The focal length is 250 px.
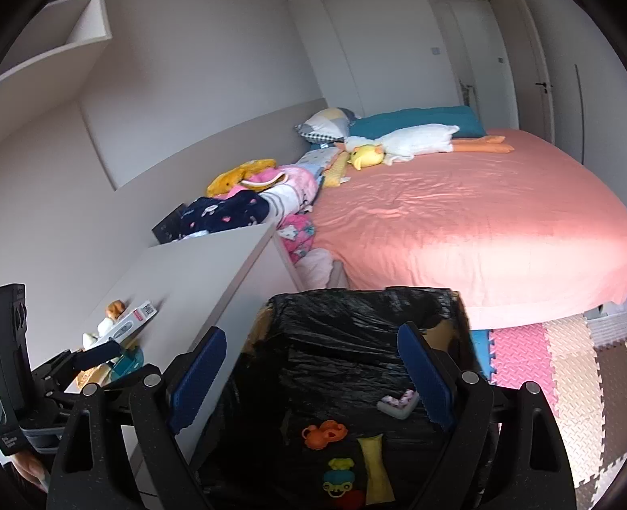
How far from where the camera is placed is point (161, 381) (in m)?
0.07

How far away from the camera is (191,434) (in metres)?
0.23

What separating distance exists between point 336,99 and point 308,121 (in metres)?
1.04

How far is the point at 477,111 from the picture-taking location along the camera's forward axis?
269.8 cm

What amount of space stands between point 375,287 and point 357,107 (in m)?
2.44

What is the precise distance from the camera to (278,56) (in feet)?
5.00

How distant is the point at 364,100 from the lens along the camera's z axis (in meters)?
2.37

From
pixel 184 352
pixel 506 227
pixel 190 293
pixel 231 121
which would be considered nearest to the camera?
pixel 184 352

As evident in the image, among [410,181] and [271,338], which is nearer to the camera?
[271,338]

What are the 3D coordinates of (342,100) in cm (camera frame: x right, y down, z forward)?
(33.0, -177.3, 242.2)

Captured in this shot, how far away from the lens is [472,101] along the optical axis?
2648 millimetres

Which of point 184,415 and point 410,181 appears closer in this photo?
point 184,415

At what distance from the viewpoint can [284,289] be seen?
0.49m

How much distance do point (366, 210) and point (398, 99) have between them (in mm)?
2167

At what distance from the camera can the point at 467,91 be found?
2584 millimetres

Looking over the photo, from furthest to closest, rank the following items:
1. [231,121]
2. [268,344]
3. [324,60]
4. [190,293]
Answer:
[324,60]
[231,121]
[268,344]
[190,293]

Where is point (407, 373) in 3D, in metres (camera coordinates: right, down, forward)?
(0.184, 0.230, 0.418)

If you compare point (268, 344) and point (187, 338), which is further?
point (268, 344)

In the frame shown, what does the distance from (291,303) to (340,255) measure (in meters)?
0.45

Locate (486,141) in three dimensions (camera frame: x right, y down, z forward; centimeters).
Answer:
(103.9, -69.2, 110.5)

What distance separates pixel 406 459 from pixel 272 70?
211.1 cm

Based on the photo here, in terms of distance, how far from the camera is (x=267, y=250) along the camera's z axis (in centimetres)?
43.9

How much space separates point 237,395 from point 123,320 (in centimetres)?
21.6
